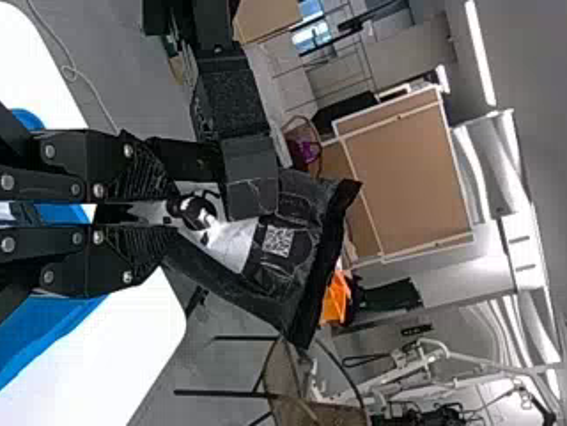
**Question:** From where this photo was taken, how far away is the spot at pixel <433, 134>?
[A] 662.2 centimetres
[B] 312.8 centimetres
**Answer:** [B]

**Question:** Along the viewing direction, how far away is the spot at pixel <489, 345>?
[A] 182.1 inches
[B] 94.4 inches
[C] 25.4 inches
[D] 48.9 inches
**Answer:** [A]

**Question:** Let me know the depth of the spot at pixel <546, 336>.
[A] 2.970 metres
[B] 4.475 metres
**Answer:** [B]

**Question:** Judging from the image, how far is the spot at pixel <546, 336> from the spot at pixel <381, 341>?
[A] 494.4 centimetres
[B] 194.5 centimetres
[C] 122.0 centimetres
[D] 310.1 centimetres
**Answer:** [B]

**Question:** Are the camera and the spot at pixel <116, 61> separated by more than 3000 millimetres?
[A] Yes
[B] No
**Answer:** [B]

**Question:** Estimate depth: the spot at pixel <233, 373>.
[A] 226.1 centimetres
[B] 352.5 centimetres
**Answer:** [A]

